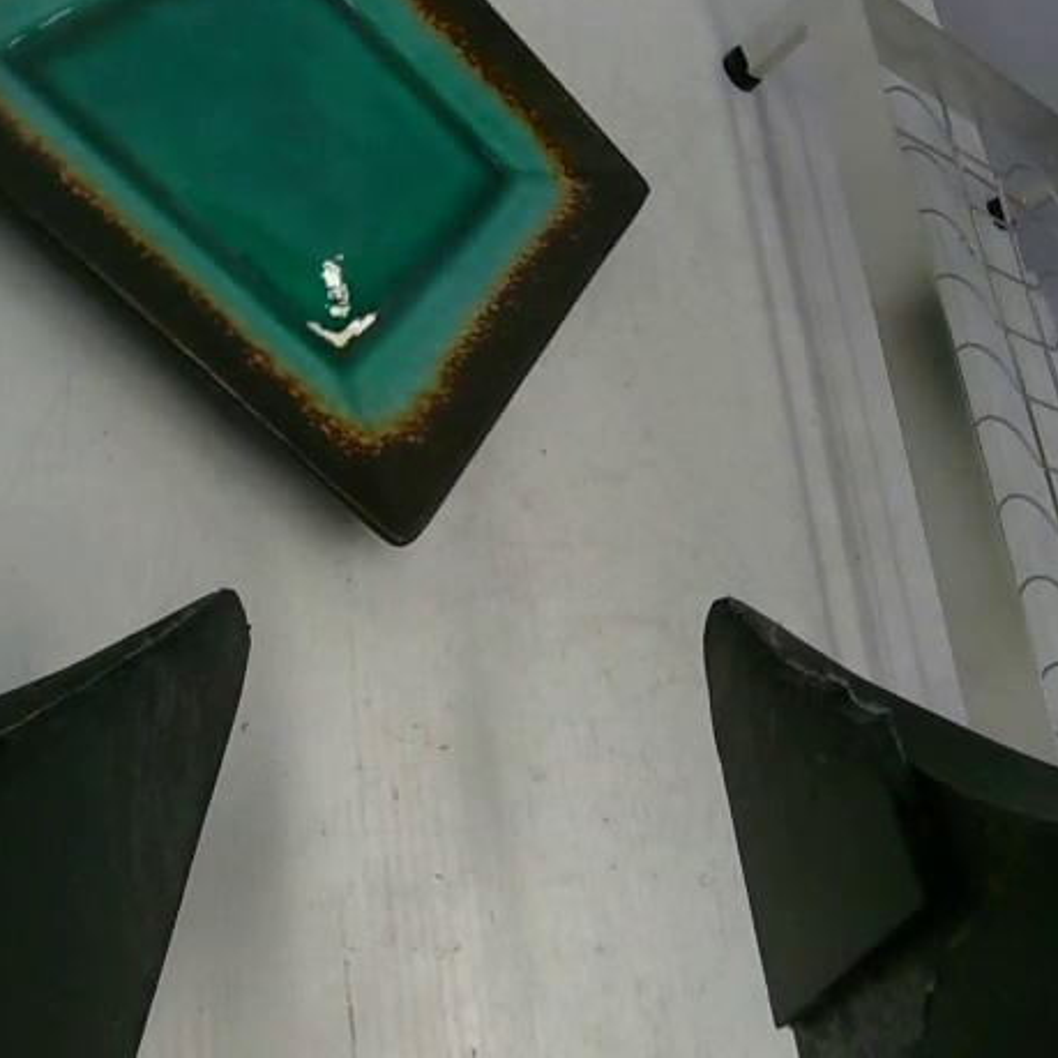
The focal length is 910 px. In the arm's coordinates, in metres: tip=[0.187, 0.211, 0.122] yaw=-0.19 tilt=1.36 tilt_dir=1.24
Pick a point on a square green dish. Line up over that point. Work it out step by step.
Square green dish: at (307, 153)
Going straight down, the gripper lands at: (248, 727)
Offset right in the picture ≈ -0.011 m (measured parallel to the ground, though from here the point appears right of the landing spot)
Offset up in the picture ≈ 0.177 m
Picture right, in the arm's axes = (cos(yaw), sin(yaw)) = (cos(-0.19), sin(-0.19)) = (0.982, -0.189)
Picture up, in the arm's axes = (-sin(yaw), cos(yaw)) = (0.189, 0.982)
Move = offset right × picture right + offset up × picture up = -0.011 × (0.982, -0.189) + 0.177 × (0.189, 0.982) = (0.023, 0.176) m
New position = tip + move = (0.187, 0.211) + (0.023, 0.176) = (0.210, 0.387) m
Length of the move = √(0.023² + 0.176²) = 0.177 m
Lined up already (within 0.02 m)? 0.177 ≥ 0.02, so no
